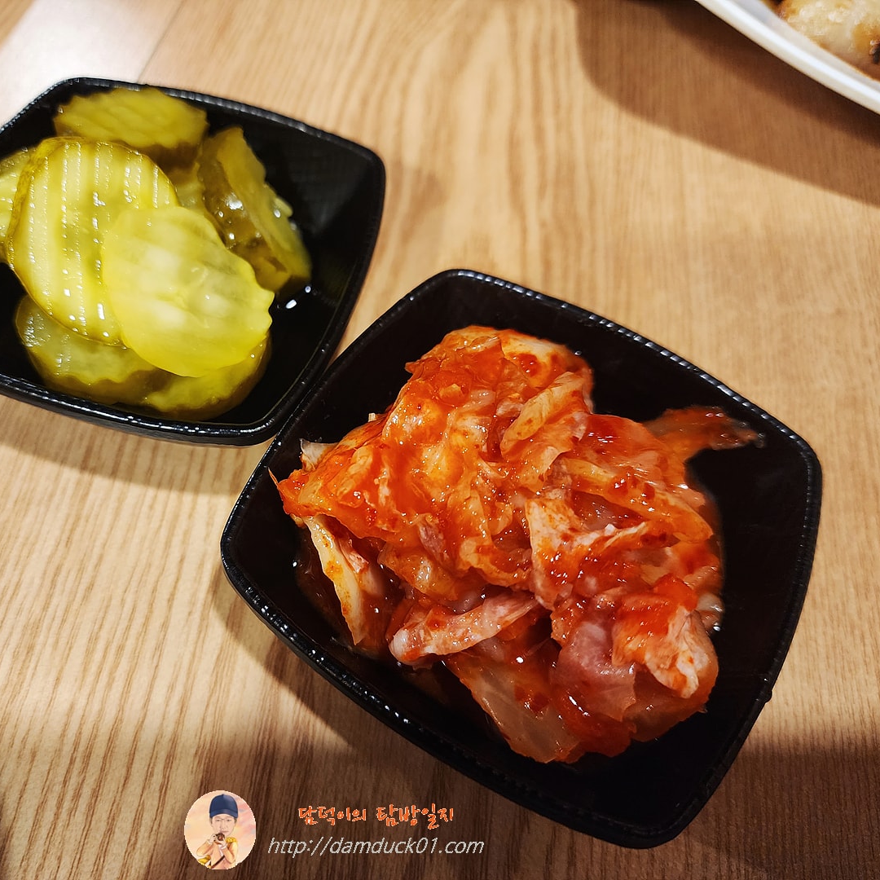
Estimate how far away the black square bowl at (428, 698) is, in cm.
16.7
